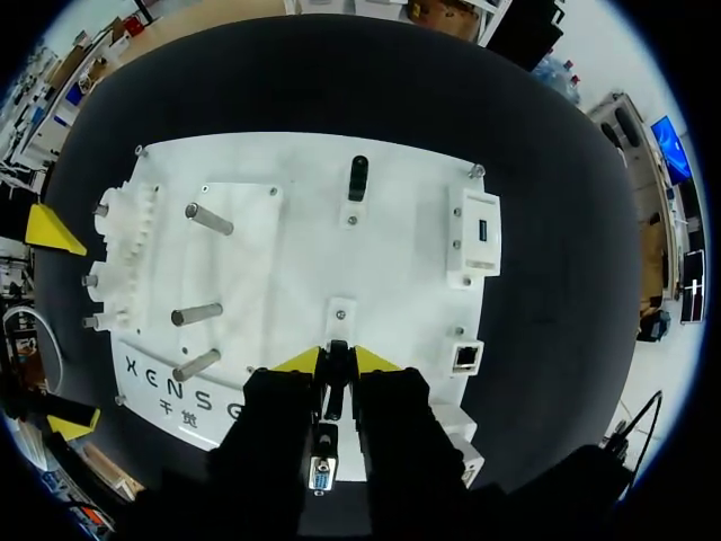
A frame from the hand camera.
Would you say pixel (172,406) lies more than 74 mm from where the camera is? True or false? True
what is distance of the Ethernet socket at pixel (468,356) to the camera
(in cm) Looks like 12.2 cm.
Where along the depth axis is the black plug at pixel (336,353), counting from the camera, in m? Close to 0.106 m.
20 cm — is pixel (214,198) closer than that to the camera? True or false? True
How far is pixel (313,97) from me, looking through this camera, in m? 0.155 m, roughly.
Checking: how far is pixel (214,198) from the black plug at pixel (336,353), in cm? Around 12.0 cm, point to point.
